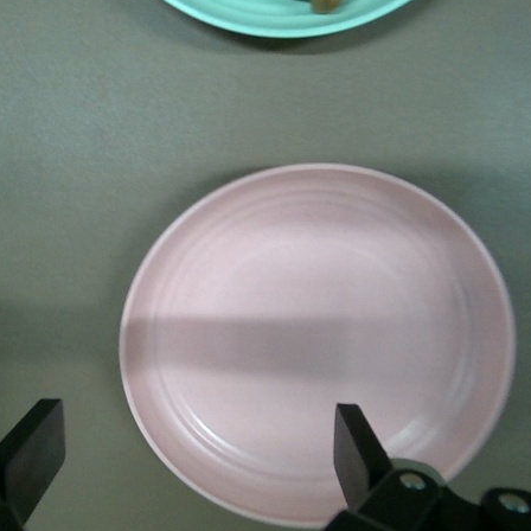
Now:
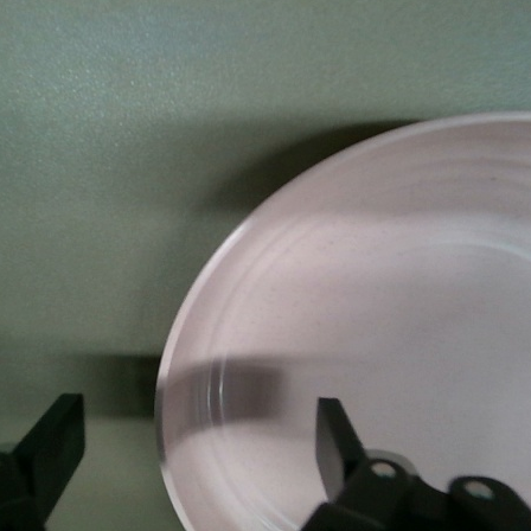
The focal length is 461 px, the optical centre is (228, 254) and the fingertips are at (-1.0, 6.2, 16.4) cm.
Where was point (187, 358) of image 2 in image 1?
[140, 317]
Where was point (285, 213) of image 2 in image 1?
[201, 220]
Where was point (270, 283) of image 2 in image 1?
[196, 268]
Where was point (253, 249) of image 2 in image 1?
[182, 244]
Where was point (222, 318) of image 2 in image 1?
[164, 290]
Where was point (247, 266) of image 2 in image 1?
[179, 255]
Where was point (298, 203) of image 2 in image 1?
[209, 213]
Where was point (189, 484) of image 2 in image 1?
[143, 401]
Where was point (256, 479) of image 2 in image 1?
[191, 404]
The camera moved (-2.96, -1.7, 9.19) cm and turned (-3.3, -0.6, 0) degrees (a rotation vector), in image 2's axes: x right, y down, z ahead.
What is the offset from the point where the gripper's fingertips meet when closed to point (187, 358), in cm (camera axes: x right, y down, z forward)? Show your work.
In image 1: (140, 317)
Lens distortion: small
Without the rotation = (140, 317) rotated by (3.3, 0.6, 0) degrees = (146, 290)
Disparity in y = 290 - 358 = -68 px
Pixels from centre = 290 - 254 = 36 px
Depth = (focal length * move down - pixels from centre * move ahead) / disparity = (461 * (-1.7) - 36 * 9.19) / (-68) = (-783.7 - 330.84) / (-68) = -1114.54 / (-68) = 16.4 cm
Right of the camera = (x - centre x) * depth / focal length = (187 - 228) * 16.4 / 461 = -1.5 cm
Down from the camera = (y - centre y) * depth / focal length = (358 - 254) * 16.4 / 461 = 3.7 cm
From the fingertips = (right, down, depth) - fingertips = (-1.5, 3.7, 16.4) - (-1.0, 6.2, 16.4) = (-0.5, -2.5, 0.0) cm
Would closing now pinch that exact spot? no
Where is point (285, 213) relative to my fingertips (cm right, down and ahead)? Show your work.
In image 1: (201, 220)
Lens distortion: small
Without the rotation = (201, 220) rotated by (3.3, 0.6, 0) degrees = (206, 193)
Disparity in x = 206 - 285 = -79 px
Pixels from centre = 206 - 228 = -22 px
Depth = (focal length * move right - pixels from centre * move ahead) / disparity = (461 * (-2.96) - (-22) * 9.19) / (-79) = (-1364.56 - (-202.18)) / (-79) = -1162.38 / (-79) = 14.7 cm
Right of the camera = (x - centre x) * depth / focal length = (285 - 228) * 14.7 / 461 = 1.8 cm
Down from the camera = (y - centre y) * depth / focal length = (213 - 254) * 14.7 / 461 = -1.3 cm
From the fingertips = (right, down, depth) - fingertips = (1.8, -1.3, 14.7) - (-1.0, 6.2, 16.4) = (2.8, -7.5, -1.7) cm
Would closing now pinch that exact spot? no
